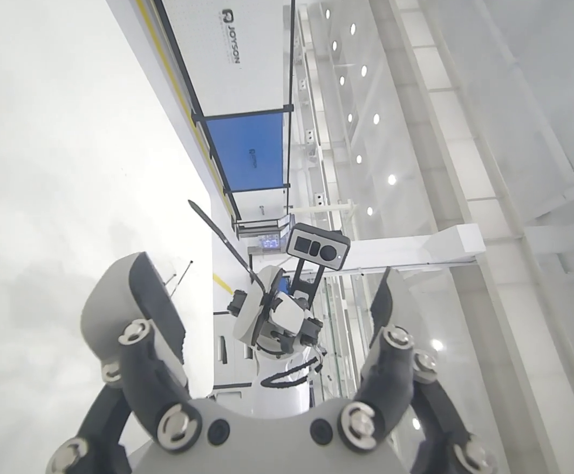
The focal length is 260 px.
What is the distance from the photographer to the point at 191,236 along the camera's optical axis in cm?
60.8

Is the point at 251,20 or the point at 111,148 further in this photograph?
the point at 251,20

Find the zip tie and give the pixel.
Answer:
(220, 237)

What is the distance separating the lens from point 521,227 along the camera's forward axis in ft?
8.325

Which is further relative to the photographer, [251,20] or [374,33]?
[374,33]

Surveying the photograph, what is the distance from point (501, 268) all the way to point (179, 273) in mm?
2938

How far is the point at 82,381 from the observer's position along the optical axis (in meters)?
0.228

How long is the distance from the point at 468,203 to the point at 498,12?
191.0 cm

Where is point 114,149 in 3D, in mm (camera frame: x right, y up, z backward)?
(-235, 119, -326)

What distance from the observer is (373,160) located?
171.56 inches

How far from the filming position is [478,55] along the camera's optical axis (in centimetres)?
285.0

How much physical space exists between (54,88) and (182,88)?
7.703 ft

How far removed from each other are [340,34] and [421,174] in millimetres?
3502

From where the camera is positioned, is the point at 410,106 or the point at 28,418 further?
the point at 410,106

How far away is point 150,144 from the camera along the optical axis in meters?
0.430

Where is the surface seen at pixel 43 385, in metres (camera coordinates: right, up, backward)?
(-0.212, -0.128, -0.184)

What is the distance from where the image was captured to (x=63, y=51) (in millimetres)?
248

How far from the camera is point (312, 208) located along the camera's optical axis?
4761 millimetres
